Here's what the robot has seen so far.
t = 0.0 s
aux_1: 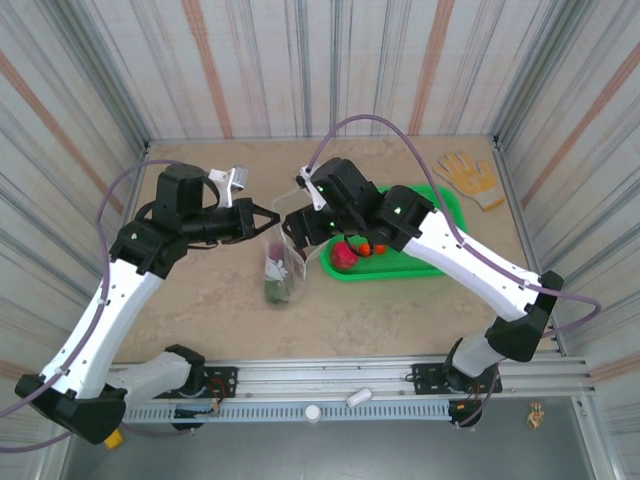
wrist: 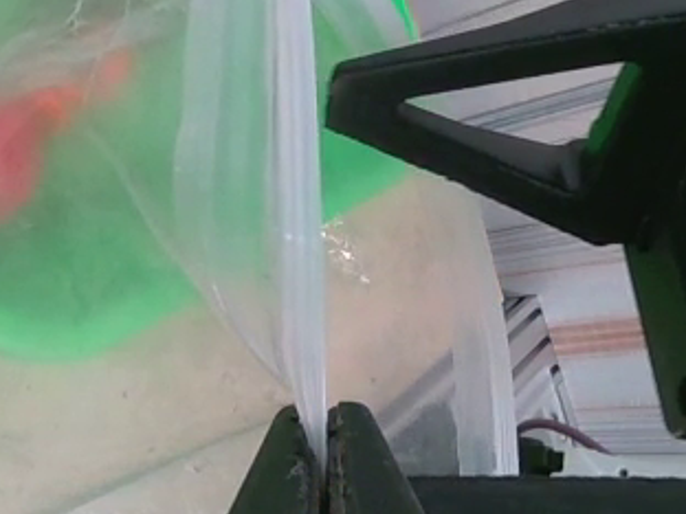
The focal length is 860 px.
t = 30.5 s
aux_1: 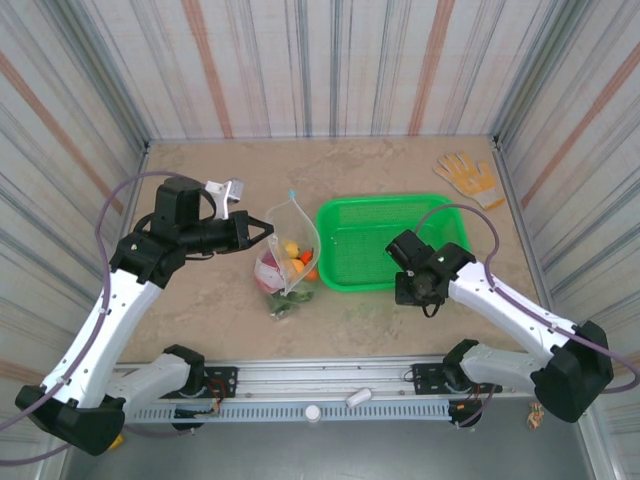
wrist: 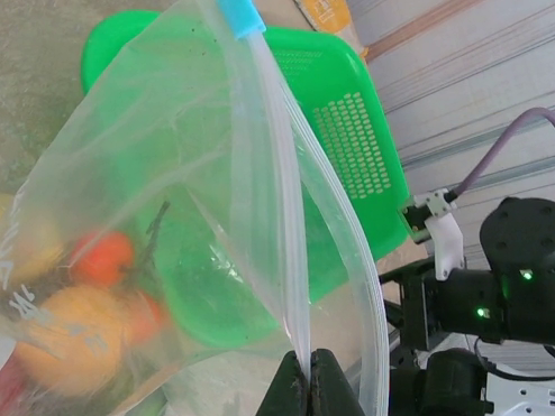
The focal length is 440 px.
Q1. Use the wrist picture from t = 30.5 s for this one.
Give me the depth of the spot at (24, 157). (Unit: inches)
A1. About 13.7 inches

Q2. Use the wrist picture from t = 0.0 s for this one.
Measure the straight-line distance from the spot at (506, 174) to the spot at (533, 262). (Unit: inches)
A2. About 27.3 inches

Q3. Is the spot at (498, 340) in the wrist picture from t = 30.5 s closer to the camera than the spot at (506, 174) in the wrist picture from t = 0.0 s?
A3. No

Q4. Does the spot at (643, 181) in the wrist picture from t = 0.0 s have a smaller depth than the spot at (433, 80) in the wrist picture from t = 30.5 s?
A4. Yes

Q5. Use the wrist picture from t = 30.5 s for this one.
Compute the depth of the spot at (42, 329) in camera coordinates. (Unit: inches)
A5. About 10.4 inches

